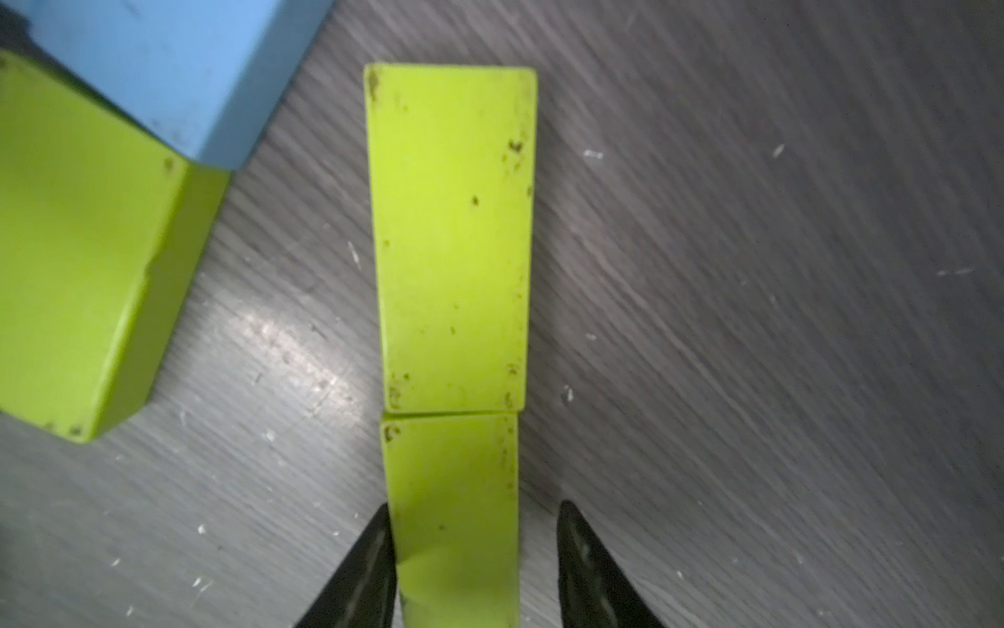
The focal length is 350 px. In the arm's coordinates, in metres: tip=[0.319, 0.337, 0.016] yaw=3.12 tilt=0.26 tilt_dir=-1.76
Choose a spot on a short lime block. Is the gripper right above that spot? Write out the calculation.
Short lime block: at (454, 478)
Where the gripper would land: (489, 516)
Offset right in the image ≈ -0.008 m
Offset up in the image ≈ 0.022 m
Image right, in the arm's axes = (cos(yaw), sin(yaw)) = (cos(3.12), sin(3.12)) = (-1.000, 0.022)
Image up, in the arm's axes = (-sin(yaw), cos(yaw)) = (-0.022, -1.000)
Move = offset right × image right + offset up × image up = -0.008 × (-1.000, 0.022) + 0.022 × (-0.022, -1.000) = (0.008, -0.022) m
Goal = tip + move = (0.319, 0.337) + (0.008, -0.022) = (0.327, 0.315) m
Distance to move = √(0.008² + (-0.022)²) = 0.023 m
Lined up (within 0.02 m)? 0.023 ≥ 0.02, so no
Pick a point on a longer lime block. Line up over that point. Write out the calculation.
Longer lime block: at (451, 233)
Where the gripper would land: (489, 516)
Offset right in the image ≈ -0.008 m
Offset up in the image ≈ 0.070 m
Image right, in the arm's axes = (cos(yaw), sin(yaw)) = (cos(3.12), sin(3.12)) = (-1.000, 0.022)
Image up, in the arm's axes = (-sin(yaw), cos(yaw)) = (-0.022, -1.000)
Move = offset right × image right + offset up × image up = -0.008 × (-1.000, 0.022) + 0.070 × (-0.022, -1.000) = (0.006, -0.070) m
Goal = tip + move = (0.319, 0.337) + (0.006, -0.070) = (0.325, 0.267) m
Distance to move = √(0.006² + (-0.070)²) = 0.070 m
Lined up before the move (within 0.02 m)? 0.070 ≥ 0.02, so no
